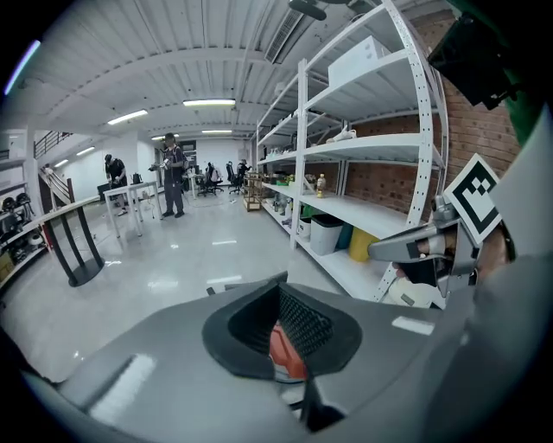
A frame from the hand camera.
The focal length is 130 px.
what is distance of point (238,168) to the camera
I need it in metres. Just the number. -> 4.40
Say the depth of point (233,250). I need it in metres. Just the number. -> 1.37
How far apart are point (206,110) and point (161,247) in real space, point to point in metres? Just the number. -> 4.24
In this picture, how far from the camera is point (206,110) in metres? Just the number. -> 3.10
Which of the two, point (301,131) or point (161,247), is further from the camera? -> point (161,247)
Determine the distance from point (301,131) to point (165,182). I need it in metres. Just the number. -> 2.62
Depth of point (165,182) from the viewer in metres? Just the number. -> 2.10
